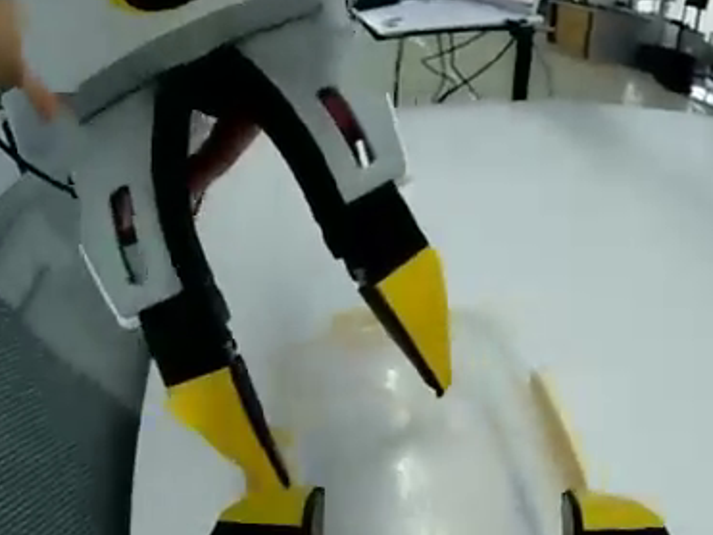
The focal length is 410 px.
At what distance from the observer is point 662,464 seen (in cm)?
16.8

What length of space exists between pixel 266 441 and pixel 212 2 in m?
0.117

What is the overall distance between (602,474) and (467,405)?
92 mm

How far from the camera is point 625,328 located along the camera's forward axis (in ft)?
0.811

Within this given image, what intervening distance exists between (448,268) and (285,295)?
0.132m

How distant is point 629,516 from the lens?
0.209 ft

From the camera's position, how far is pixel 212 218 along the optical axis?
435mm

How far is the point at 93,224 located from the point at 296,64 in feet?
0.231

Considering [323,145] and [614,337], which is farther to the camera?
[614,337]

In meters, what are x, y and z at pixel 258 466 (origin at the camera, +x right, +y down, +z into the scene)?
(-0.032, 0.058, 0.110)

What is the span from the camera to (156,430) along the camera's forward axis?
9.65 inches

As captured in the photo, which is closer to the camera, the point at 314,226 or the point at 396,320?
the point at 396,320

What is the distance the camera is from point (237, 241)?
391 millimetres

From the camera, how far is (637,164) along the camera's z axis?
0.432m

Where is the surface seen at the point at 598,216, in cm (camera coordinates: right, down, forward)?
(23.6, -5.7, 35.1)

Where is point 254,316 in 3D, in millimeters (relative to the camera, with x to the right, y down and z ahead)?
(-80, 36, 311)

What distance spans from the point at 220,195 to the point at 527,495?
0.442m

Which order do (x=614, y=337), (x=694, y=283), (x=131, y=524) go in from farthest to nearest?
(x=694, y=283) → (x=614, y=337) → (x=131, y=524)

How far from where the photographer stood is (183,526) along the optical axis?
19.2cm

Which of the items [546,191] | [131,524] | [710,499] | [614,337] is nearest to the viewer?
[710,499]

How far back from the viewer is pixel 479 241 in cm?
33.9

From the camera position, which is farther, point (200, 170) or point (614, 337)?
point (614, 337)

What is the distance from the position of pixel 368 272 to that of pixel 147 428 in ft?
0.758
